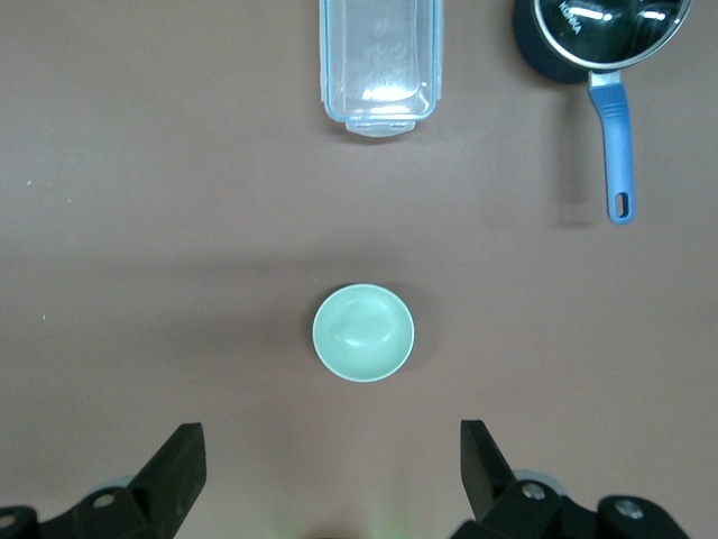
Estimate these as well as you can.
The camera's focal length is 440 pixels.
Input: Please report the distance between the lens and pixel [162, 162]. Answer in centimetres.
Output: around 58.5 centimetres
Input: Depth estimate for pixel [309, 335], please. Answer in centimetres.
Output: around 62.5 centimetres
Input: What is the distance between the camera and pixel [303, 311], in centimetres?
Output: around 62.0 centimetres
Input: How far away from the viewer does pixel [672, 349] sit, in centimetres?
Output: around 61.6 centimetres
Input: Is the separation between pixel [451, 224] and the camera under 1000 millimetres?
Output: yep
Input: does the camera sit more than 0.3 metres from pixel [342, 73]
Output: yep
